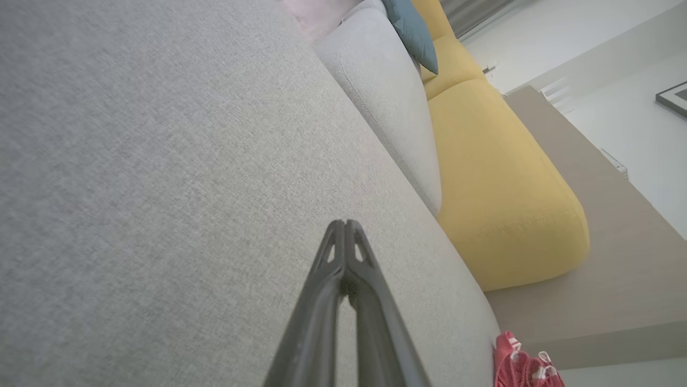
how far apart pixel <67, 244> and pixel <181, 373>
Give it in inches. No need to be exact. Pixel <67, 244> and pixel <181, 373> are 3 inches apart.
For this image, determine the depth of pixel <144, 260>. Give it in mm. Pixel <144, 260> lies at roughly 125 millimetres from the camera.
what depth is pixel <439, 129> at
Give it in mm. The distance from the camera to pixel <439, 129> is 1252 millimetres.
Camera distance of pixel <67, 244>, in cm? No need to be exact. Pixel <67, 244> has a depth from the camera of 11 centimetres.
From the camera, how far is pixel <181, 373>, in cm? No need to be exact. In this image, the depth of pixel <181, 373> is roughly 12 centimetres.
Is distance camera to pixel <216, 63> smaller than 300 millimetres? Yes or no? yes
